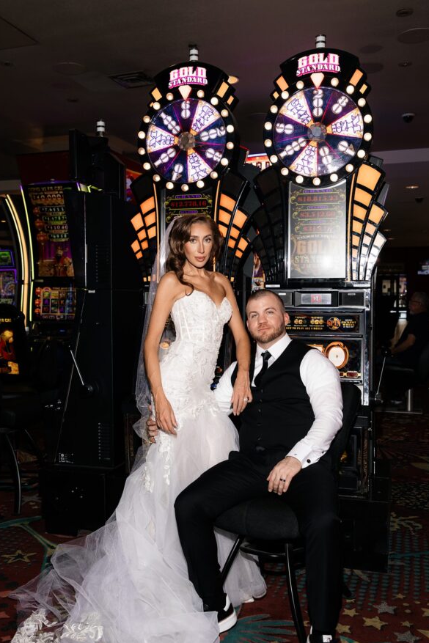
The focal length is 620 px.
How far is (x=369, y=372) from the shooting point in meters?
2.88

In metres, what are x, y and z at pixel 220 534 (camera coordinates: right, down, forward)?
(0.02, 0.83, 2.40)

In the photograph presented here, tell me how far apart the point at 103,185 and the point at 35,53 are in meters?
2.54

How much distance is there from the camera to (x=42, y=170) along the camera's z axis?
7489 mm

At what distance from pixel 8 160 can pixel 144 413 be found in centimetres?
736

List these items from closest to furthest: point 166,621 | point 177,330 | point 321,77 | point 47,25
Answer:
1. point 166,621
2. point 177,330
3. point 321,77
4. point 47,25

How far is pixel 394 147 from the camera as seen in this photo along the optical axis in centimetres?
851

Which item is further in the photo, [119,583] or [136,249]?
[136,249]

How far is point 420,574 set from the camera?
8.66ft

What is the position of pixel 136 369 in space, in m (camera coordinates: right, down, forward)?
(-0.41, 0.25, 3.24)

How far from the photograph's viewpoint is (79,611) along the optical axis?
218cm

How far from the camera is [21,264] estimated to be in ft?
19.9

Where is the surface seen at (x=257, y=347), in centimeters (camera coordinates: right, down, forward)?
(17, 10, 249)

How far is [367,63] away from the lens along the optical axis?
547 cm

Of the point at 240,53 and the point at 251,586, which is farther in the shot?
the point at 240,53

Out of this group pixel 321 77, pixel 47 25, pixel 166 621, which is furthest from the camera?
pixel 47 25

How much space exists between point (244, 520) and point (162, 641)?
482mm

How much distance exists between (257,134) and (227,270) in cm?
497

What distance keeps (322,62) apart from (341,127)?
0.33 meters

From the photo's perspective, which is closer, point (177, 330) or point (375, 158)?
point (177, 330)

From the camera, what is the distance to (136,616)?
2.11 meters

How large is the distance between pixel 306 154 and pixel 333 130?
164 millimetres

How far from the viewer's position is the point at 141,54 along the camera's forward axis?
5294 millimetres
